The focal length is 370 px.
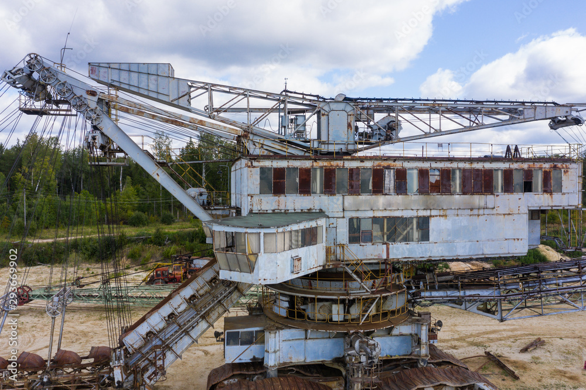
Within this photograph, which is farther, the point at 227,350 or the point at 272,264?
the point at 227,350

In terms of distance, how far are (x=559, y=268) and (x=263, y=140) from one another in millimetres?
16553

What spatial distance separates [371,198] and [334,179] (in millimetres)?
1968

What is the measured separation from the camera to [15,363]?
15.0m

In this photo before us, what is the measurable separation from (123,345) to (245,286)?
230 inches

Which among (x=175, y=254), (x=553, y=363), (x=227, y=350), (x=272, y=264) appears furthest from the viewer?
(x=175, y=254)

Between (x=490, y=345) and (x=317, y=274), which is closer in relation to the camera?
(x=317, y=274)

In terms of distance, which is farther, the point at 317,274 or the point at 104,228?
the point at 104,228

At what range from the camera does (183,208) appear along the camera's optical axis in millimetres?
57188

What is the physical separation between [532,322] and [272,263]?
2457cm

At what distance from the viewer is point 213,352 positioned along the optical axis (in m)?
22.7

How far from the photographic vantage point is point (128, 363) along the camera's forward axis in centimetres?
1556

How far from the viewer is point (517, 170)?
18344mm

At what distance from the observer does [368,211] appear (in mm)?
17078

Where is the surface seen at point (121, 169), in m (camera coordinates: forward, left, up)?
(57.19, 26.54, 3.93)

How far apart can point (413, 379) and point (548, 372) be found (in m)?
9.99

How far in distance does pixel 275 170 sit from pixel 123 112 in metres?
7.77

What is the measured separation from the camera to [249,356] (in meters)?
16.7

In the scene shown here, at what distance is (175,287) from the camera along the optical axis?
29672 mm

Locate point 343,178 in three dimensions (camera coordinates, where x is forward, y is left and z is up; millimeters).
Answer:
(17047, -2332, 768)

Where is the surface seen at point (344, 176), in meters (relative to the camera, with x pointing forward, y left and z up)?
(17.06, -2.39, 0.85)

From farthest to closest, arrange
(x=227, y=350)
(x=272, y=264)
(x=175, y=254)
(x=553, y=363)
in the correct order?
1. (x=175, y=254)
2. (x=553, y=363)
3. (x=227, y=350)
4. (x=272, y=264)

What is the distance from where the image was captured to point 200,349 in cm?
2298
